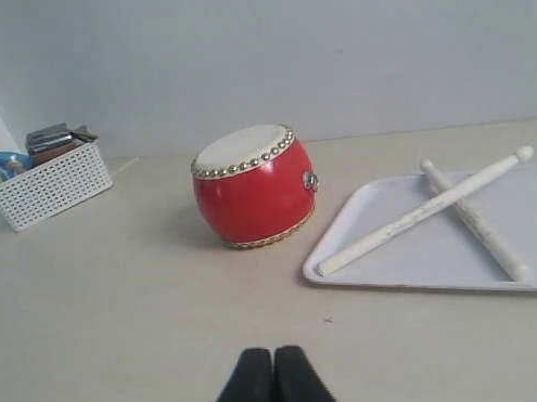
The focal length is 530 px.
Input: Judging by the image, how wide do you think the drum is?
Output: 0.138 metres
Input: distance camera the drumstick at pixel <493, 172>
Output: Somewhere near 0.514 metres.
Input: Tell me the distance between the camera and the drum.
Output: About 0.566 metres.
